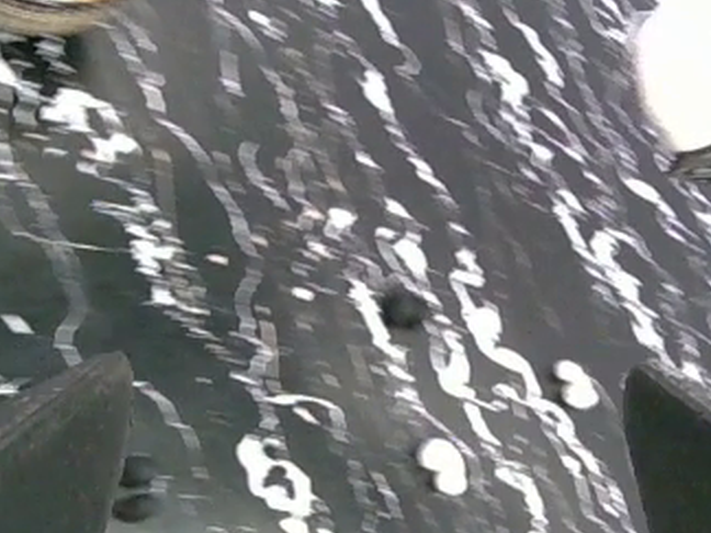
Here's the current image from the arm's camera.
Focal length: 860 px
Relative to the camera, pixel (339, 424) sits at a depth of 43 cm.
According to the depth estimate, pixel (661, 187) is 66 cm from the camera.
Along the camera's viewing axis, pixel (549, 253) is 56 cm out.
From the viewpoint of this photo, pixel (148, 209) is 42 cm away.
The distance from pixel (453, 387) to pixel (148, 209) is 19 cm.
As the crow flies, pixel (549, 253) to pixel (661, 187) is 16 cm.
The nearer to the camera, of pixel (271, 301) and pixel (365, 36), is pixel (271, 301).
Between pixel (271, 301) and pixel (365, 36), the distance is 21 cm.
